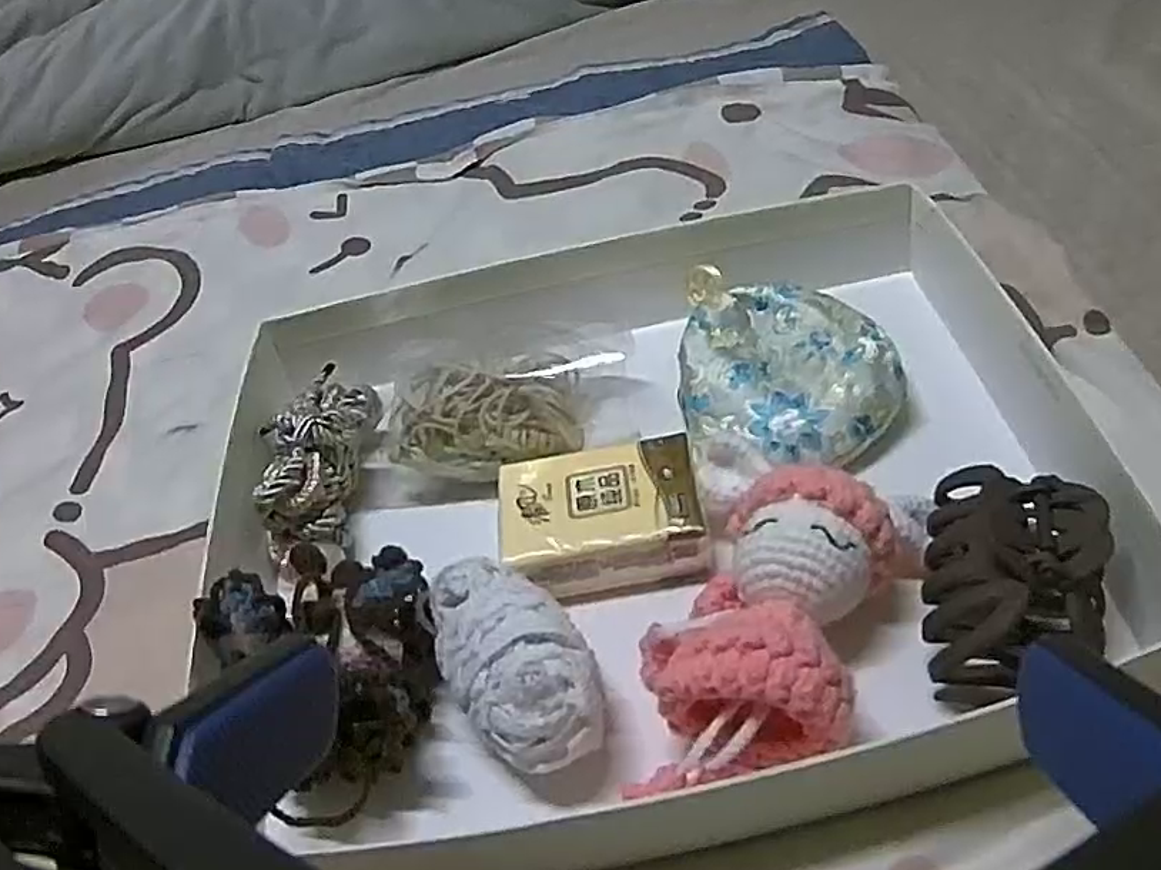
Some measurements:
Input: After mirroring the image top-to-bottom, which would appear higher, the blue floral pouch or the pink crochet doll?
Output: The pink crochet doll
Input: Measuring x from the photo's centre, increasing to the right, is the blue floral pouch's horizontal error negative or positive?
Output: Positive
